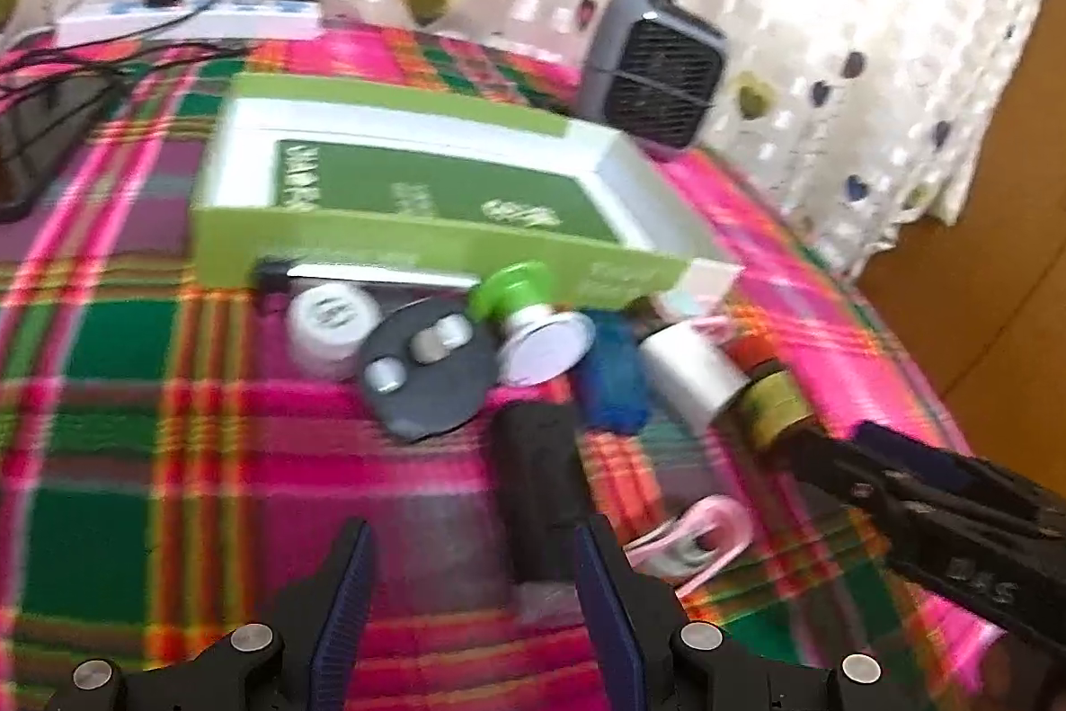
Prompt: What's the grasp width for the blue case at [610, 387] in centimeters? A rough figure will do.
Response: about 3 cm

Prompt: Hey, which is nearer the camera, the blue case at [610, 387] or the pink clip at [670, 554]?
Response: the pink clip

